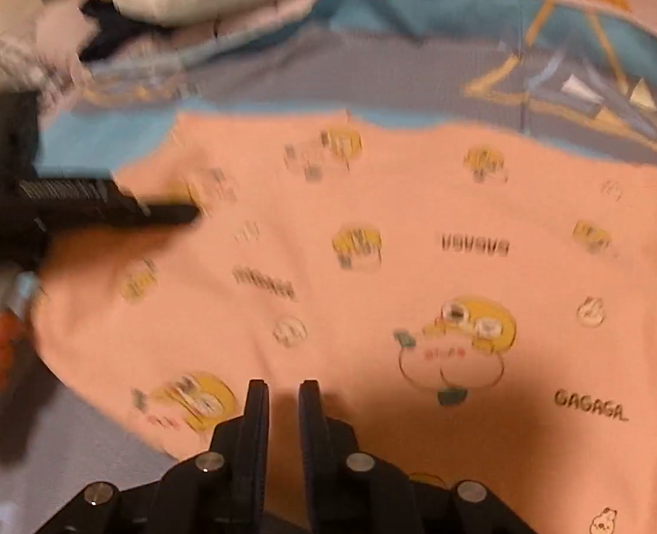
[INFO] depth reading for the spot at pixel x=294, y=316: 16.0cm
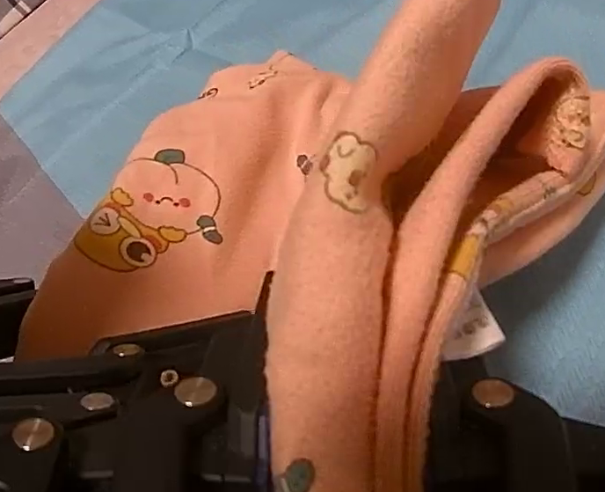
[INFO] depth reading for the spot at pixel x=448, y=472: 7.1cm
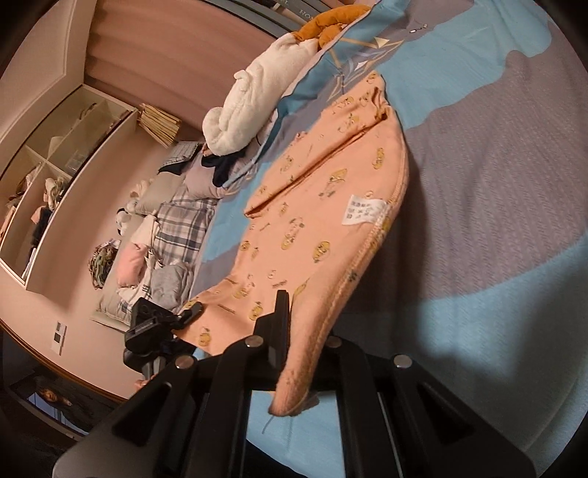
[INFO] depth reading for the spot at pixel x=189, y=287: 78.4cm
